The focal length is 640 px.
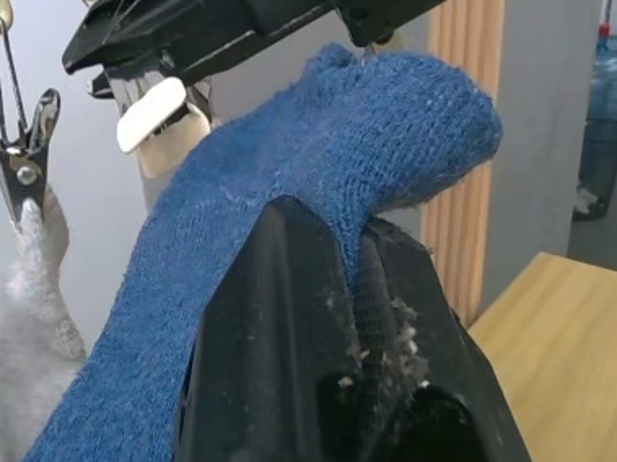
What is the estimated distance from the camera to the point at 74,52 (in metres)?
0.15

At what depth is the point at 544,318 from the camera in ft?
1.57

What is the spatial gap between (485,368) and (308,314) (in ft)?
0.07

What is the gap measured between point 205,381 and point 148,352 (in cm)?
4.1

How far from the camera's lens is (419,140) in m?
0.10

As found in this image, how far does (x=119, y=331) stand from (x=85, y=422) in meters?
0.02

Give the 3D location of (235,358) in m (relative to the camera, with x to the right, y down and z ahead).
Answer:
(-0.007, 0.013, 0.065)

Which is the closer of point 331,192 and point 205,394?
point 205,394

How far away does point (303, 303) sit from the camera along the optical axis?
0.07 meters

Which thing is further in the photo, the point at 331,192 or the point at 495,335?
the point at 495,335

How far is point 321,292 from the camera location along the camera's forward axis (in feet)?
0.23

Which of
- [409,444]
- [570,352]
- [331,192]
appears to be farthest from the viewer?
[570,352]

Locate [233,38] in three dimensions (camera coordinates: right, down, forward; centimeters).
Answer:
(-1.8, -4.6, 15.1)

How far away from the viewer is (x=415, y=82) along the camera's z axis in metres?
0.10

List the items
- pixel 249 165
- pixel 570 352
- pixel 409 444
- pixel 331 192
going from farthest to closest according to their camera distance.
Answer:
pixel 570 352 > pixel 249 165 > pixel 331 192 > pixel 409 444

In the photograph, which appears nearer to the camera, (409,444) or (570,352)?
(409,444)

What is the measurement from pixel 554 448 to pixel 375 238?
338 mm

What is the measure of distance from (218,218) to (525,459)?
0.244ft

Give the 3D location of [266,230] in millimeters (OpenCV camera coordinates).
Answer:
(-5, 0, 80)

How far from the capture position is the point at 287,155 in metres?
0.12

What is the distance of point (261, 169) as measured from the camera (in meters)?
0.12

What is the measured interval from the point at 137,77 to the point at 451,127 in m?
0.08

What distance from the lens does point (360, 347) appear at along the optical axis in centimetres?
7.1
